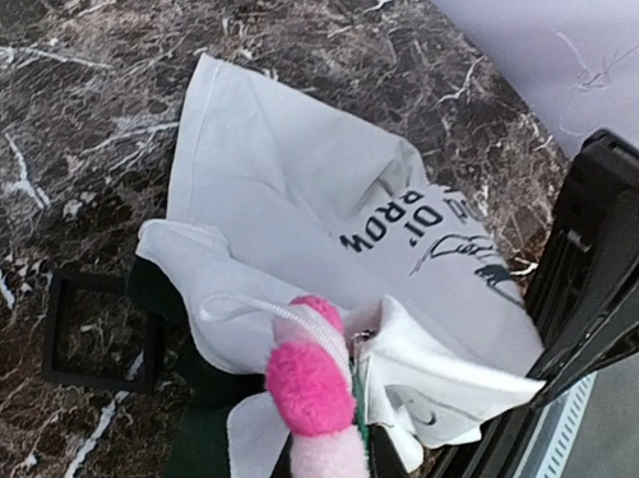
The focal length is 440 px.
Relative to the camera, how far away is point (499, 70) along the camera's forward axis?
67.2 cm

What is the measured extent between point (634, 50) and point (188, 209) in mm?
669

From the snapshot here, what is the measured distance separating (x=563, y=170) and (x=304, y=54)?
1.441 feet

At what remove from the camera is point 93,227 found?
0.890ft

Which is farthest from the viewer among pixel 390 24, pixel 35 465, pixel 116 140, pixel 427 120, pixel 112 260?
pixel 390 24

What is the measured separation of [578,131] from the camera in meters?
0.650

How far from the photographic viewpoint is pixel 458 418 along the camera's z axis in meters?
0.131

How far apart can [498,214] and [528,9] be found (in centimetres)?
37.5

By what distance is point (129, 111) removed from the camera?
31.3cm

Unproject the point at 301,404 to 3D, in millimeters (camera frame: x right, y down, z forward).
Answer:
(-3, 26, 66)

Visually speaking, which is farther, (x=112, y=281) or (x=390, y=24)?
(x=390, y=24)

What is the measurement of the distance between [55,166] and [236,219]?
0.140m

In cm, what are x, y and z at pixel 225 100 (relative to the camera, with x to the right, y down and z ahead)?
(-8.0, -11.7, 35.2)

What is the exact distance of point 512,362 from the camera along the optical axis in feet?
0.453

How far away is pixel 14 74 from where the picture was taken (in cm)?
27.5

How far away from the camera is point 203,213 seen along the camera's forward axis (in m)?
0.301

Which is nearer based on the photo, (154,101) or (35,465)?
(35,465)

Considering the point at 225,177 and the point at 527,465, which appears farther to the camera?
the point at 527,465

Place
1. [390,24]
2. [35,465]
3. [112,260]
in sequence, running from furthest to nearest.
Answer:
1. [390,24]
2. [112,260]
3. [35,465]

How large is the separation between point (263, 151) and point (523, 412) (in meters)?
0.349

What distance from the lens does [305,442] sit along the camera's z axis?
6.4cm

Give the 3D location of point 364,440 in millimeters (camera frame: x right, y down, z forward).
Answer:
(9, 43, 86)

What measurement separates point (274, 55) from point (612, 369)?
57.1 centimetres
